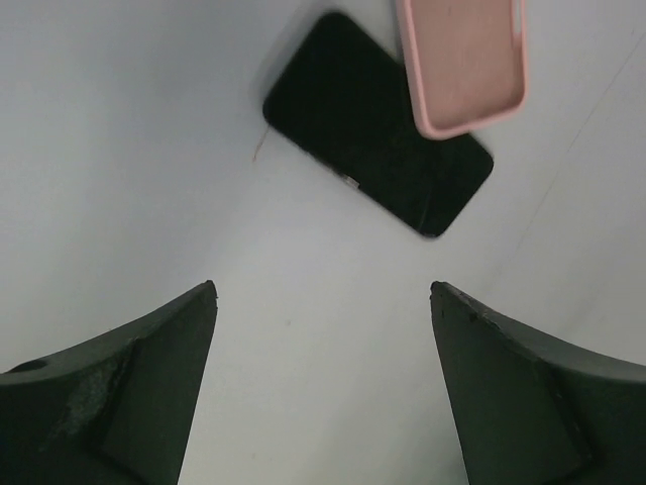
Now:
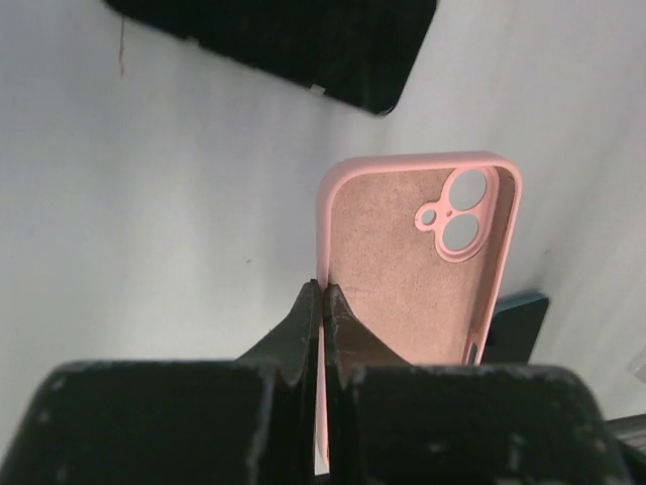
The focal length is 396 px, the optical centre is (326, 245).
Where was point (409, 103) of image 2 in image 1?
[452, 235]
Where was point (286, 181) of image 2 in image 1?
[340, 268]
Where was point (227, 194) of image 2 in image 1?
[293, 265]
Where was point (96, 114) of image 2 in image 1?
[225, 182]
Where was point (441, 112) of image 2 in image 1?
[475, 249]
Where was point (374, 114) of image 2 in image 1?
[423, 236]
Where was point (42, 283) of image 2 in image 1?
[130, 292]
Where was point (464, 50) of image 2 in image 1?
[504, 207]
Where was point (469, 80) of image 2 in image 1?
[503, 230]
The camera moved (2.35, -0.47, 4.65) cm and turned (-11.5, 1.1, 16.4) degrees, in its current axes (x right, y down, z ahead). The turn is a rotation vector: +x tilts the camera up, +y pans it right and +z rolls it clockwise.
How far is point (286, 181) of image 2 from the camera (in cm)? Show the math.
Same point in image 1: (340, 268)
Lens distortion: small
With the camera's turn undone = (340, 268) rotated by (11.5, -1.1, -16.4) degrees = (327, 185)
Disparity in x = 327 - 286 = 41 px
Pixels from centre = 327 - 326 = 1 px
Depth = (focal length × move right - pixels from centre × move ahead) / disparity = (396 × 2.35 - 1 × 4.65) / 41 = (930.6 - 4.65) / 41 = 925.95 / 41 = 22.6 cm
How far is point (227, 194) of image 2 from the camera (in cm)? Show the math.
Same point in image 1: (293, 265)
Lens distortion: small
With the camera's turn undone = (293, 265) rotated by (11.5, -1.1, -16.4) degrees = (281, 196)
Disparity in x = 281 - 227 = 54 px
Pixels from centre = 281 - 326 = -45 px
Depth = (focal length × move right - pixels from centre × move ahead) / disparity = (396 × 2.35 - (-45) × 4.65) / 54 = (930.6 - (-209.25)) / 54 = 1139.85 / 54 = 21.1 cm
